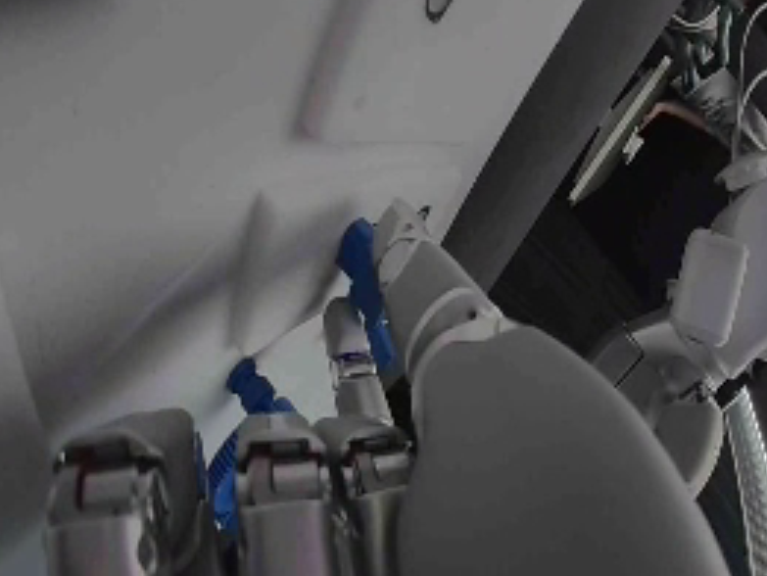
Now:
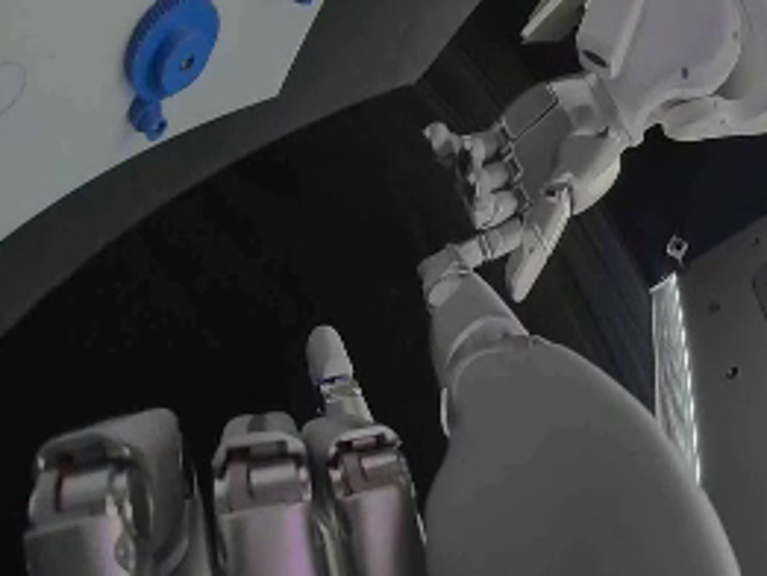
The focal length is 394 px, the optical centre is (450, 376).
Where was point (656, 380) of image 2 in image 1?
[743, 509]
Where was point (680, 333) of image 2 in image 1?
[761, 453]
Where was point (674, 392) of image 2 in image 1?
[763, 518]
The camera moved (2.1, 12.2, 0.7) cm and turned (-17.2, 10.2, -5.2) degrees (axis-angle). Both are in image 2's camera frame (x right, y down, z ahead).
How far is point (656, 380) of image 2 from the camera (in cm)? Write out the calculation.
Same point in image 1: (743, 509)
Lens distortion: too large to triangulate
Depth by eye: about 247.3 cm
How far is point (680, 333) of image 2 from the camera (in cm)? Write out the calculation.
Same point in image 1: (761, 453)
Lens distortion: too large to triangulate
Depth by eye: about 252.0 cm
